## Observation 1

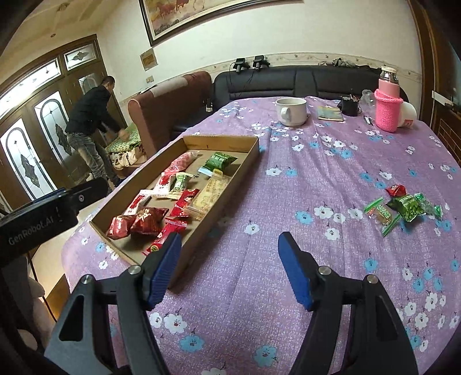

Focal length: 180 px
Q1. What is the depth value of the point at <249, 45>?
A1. ~129.7 centimeters.

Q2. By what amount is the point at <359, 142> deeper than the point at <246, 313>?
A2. ~16.7 centimeters.

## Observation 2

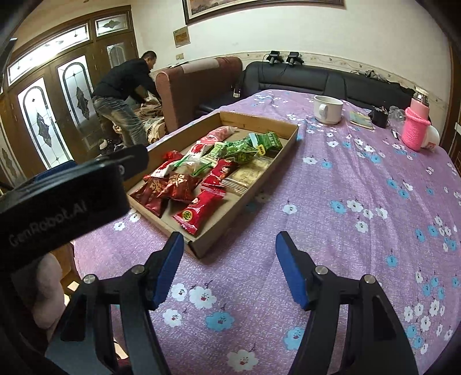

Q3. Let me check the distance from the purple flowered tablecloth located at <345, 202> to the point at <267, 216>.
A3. ~11.7 centimeters.

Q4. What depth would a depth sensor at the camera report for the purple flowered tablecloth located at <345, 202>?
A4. ~20.9 centimeters.

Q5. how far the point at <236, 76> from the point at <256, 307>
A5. ~194.9 centimeters.

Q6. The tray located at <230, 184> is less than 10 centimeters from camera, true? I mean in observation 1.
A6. No.

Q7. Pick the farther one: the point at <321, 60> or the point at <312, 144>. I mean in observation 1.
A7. The point at <321, 60>.

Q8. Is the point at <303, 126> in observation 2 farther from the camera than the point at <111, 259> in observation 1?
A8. Yes.

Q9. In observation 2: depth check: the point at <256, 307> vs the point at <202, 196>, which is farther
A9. The point at <202, 196>.

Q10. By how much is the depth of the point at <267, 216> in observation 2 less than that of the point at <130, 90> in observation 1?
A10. 207.2 centimeters.

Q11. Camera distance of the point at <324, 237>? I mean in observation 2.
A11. ~17.8 centimeters.

